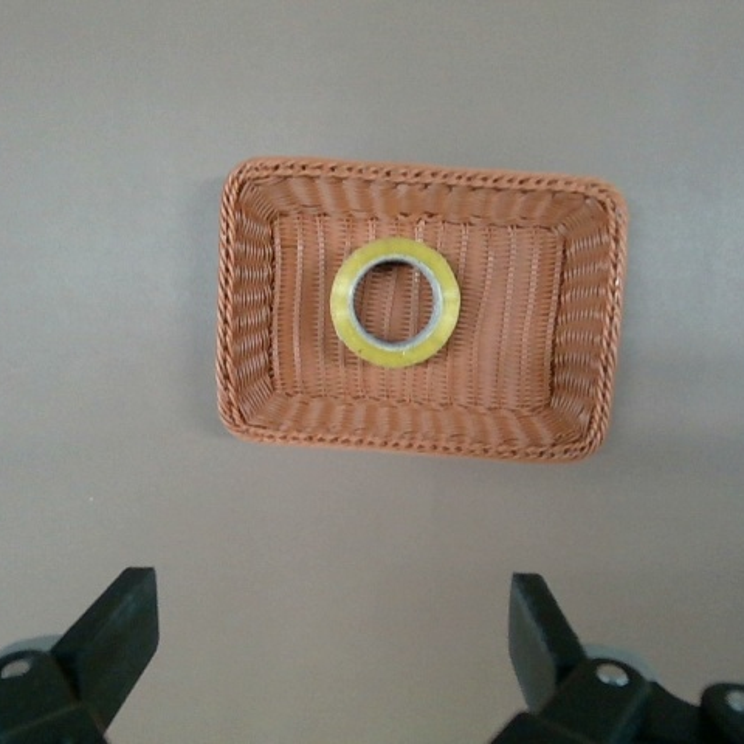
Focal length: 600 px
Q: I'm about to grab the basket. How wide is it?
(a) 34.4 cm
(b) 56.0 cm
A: (a) 34.4 cm
